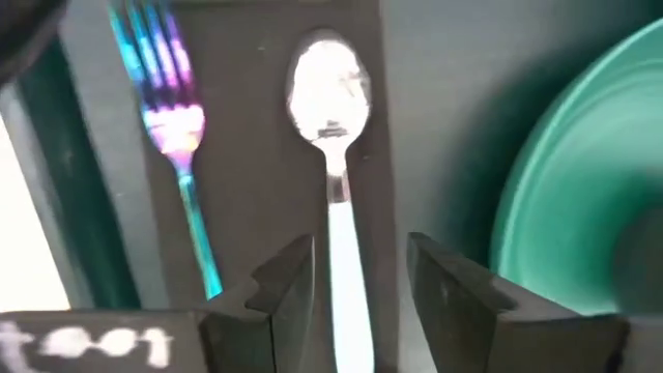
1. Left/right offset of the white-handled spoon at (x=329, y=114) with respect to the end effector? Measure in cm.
left: 1.2 cm
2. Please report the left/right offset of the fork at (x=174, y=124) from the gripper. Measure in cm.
left: 8.5 cm
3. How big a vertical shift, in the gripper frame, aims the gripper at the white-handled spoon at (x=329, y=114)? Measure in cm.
up: 3.4 cm
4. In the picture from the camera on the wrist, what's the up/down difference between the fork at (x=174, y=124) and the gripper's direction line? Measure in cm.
up: 3.1 cm
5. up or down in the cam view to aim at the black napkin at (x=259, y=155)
up
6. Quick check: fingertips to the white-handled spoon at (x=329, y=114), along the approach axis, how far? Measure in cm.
7.0 cm
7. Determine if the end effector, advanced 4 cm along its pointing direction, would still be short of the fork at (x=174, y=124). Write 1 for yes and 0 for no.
1
